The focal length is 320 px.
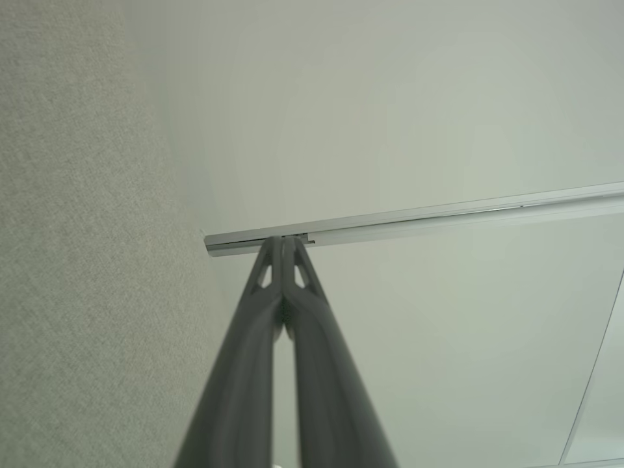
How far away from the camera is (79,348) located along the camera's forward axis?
0.18m

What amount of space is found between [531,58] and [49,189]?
0.69 meters

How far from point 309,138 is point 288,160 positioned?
5.8 cm

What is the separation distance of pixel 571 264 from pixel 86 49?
0.91m

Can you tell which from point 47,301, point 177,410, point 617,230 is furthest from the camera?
point 617,230

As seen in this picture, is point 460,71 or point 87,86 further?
point 460,71

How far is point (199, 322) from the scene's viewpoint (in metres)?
0.36

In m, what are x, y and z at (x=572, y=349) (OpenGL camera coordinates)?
(0.639, -0.284, -0.811)

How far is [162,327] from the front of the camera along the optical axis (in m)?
0.28

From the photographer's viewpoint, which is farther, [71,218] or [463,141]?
[463,141]

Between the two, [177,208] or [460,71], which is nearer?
[177,208]

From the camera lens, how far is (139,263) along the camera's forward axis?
25.8cm

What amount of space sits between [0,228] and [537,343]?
3.258ft

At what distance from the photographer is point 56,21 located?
0.652ft

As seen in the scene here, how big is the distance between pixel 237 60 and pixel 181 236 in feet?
1.15

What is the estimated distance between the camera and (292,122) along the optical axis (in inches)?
22.65

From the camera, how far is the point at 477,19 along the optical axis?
1.675ft

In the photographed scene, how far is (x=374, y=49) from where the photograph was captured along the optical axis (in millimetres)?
524

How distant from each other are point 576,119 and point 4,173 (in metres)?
0.79

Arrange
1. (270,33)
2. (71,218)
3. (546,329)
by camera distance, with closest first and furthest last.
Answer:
(71,218) → (270,33) → (546,329)

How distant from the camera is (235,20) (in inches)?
19.67

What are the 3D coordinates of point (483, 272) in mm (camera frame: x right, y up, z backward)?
(375, -84, -722)

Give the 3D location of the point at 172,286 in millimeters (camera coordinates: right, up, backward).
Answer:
(-138, -52, -308)
